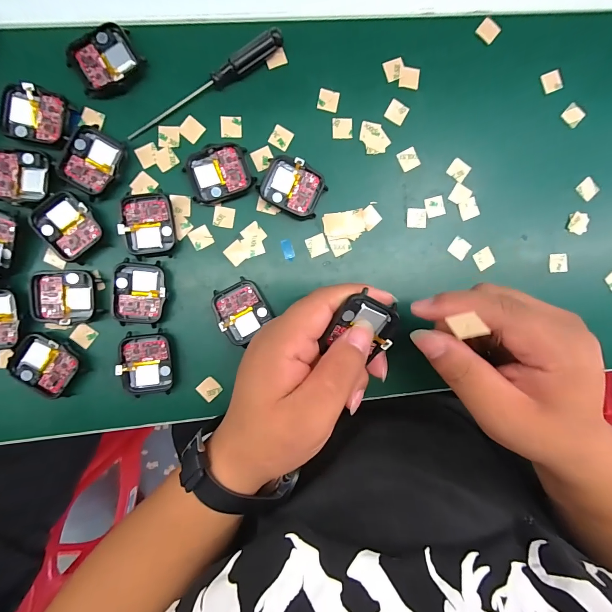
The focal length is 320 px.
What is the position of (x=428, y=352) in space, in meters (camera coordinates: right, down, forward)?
(0.070, 0.027, 0.180)

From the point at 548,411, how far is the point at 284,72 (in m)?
0.286

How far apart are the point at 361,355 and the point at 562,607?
6.34 inches

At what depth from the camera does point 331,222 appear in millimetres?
246

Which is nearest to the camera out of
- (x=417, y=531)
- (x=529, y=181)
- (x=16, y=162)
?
(x=417, y=531)

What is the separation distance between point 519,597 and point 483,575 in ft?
0.055

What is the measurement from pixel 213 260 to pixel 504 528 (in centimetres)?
27.3

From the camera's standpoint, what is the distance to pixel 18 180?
224 millimetres

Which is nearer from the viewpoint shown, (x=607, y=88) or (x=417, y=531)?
(x=417, y=531)

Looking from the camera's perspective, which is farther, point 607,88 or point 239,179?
point 607,88

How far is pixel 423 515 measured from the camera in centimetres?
20.7

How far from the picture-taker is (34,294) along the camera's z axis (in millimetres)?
224

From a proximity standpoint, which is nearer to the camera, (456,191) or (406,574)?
(406,574)

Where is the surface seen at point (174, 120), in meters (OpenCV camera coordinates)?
(-0.099, -0.139, 0.237)

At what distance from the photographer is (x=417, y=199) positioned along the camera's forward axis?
25.4cm

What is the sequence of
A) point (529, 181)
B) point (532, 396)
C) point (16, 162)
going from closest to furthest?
point (532, 396) → point (16, 162) → point (529, 181)

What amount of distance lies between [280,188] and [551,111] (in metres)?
0.236

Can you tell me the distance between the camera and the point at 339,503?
0.693 feet

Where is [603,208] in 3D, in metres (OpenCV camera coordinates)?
(0.249, -0.082, 0.264)

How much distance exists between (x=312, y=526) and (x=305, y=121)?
0.285 meters

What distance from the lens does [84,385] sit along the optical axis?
0.790 ft

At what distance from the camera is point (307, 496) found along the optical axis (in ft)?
0.710

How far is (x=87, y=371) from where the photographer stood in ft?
0.790
